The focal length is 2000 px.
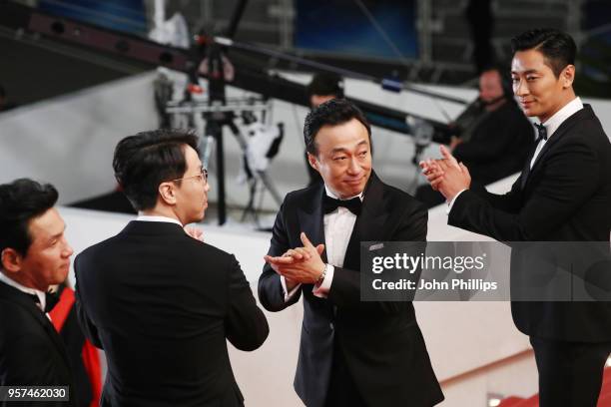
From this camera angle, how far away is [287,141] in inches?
513

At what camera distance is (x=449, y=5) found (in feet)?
52.7

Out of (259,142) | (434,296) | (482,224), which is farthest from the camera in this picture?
(259,142)

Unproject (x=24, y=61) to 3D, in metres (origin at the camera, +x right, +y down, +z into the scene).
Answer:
(-2.24, -1.13, 15.93)

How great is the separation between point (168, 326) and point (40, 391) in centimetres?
28

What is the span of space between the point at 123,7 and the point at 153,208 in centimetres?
1204

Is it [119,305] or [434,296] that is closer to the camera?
[119,305]

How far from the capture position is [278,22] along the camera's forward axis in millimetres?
16625

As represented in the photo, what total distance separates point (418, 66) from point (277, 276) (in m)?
10.8

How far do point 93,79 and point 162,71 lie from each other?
2.60m

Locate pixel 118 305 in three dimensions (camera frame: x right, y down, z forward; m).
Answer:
(-0.37, 0.20, 3.94)

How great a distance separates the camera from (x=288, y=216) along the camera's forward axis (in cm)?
455

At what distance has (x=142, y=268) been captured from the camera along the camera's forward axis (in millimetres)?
3898

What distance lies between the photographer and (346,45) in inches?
611

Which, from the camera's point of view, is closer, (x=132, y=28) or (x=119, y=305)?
(x=119, y=305)

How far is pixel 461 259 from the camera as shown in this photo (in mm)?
6277

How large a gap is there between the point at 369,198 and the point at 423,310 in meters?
2.10

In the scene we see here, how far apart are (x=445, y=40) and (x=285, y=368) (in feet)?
33.6

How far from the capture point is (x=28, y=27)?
11359 millimetres

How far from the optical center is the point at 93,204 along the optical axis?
12.3m

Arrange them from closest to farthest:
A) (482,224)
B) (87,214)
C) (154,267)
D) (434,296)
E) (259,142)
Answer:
(154,267), (482,224), (434,296), (87,214), (259,142)

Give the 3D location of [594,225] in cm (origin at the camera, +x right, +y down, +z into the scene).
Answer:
(68, 5, 471)

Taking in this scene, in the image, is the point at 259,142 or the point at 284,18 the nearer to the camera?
the point at 259,142
